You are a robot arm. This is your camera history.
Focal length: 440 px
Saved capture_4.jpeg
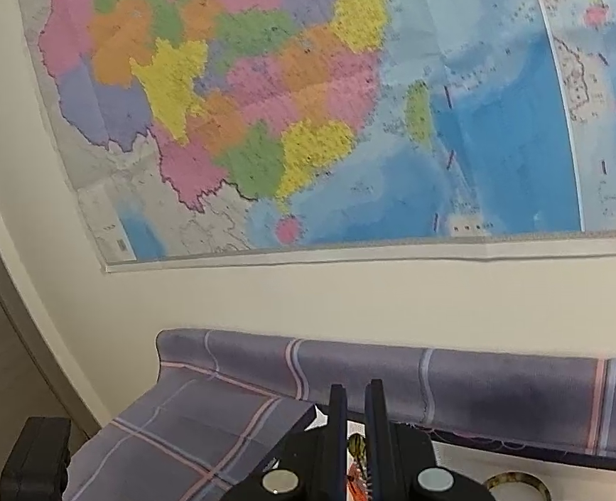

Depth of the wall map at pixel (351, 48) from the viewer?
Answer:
Approximately 12 inches
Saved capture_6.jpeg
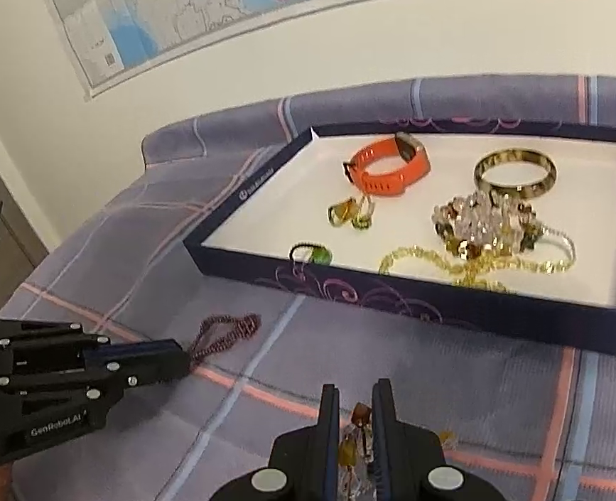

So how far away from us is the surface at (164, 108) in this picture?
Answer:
Approximately 26 inches
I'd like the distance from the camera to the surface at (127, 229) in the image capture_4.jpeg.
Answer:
Approximately 26 inches
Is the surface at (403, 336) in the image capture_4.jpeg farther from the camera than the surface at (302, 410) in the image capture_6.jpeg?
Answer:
Yes
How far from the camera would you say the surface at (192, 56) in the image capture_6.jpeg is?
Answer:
Approximately 22 inches
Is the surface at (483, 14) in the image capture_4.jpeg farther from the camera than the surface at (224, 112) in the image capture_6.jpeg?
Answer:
No
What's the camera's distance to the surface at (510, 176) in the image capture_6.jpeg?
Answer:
Approximately 12 inches
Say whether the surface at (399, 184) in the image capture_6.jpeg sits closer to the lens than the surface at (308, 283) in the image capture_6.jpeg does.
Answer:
No
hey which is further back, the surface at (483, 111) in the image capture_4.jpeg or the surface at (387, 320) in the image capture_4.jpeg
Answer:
The surface at (387, 320) in the image capture_4.jpeg
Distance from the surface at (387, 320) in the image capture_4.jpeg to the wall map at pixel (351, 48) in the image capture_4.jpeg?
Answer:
Approximately 10 inches
